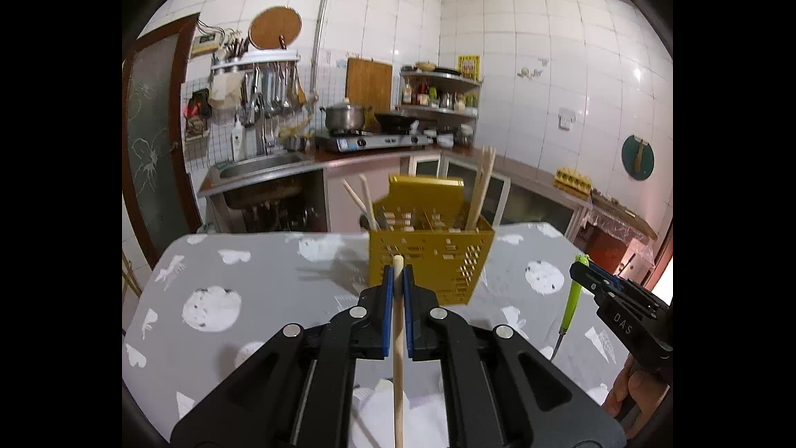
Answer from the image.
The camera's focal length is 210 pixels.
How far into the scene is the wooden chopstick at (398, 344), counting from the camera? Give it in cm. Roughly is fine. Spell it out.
ten centimetres
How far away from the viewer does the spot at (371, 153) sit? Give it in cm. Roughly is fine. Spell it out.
one hundred thirteen centimetres
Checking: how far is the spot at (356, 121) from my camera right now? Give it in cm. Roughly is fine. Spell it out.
one hundred fourteen centimetres
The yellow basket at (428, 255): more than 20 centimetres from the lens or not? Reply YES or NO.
YES
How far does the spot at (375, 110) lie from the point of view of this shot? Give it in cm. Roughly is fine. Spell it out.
one hundred fifty-eight centimetres
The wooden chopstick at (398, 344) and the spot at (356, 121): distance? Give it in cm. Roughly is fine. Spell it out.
one hundred twenty-four centimetres
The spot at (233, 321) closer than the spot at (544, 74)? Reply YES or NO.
YES
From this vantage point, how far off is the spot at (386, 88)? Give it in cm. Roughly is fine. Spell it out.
one hundred fifty-five centimetres
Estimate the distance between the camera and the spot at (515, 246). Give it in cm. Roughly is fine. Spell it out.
forty-three centimetres
